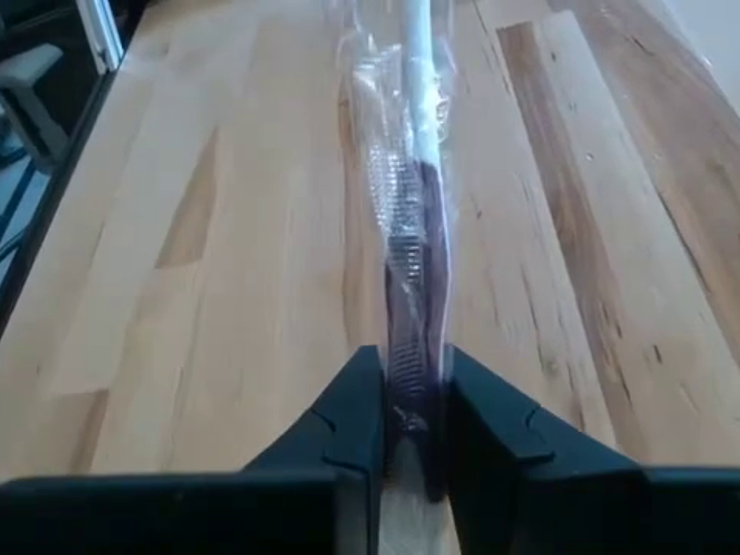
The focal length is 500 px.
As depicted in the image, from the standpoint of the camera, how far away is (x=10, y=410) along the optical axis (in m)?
0.257

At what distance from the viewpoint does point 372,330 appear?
21.8cm

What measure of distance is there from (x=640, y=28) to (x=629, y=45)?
15 millimetres

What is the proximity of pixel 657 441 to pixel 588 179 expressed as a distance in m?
0.117

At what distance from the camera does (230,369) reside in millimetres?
229

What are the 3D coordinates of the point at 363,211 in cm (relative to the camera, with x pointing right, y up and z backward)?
(-0.4, 3.4, -25.8)

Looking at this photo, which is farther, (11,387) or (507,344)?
(11,387)

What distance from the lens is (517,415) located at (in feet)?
0.236

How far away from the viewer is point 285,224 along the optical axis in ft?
0.886

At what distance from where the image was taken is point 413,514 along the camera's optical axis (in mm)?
81

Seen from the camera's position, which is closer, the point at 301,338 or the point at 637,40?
the point at 301,338

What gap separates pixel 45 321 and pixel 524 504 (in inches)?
12.16

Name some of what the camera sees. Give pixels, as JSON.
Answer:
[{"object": "wrapped toothbrush", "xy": [410, 185]}]

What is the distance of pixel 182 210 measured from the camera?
30.4 cm

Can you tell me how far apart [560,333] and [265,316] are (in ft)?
0.434

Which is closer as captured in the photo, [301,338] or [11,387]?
[301,338]

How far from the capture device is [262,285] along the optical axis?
9.88 inches

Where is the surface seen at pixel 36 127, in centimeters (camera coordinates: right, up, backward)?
(-71.6, 32.2, -105.3)
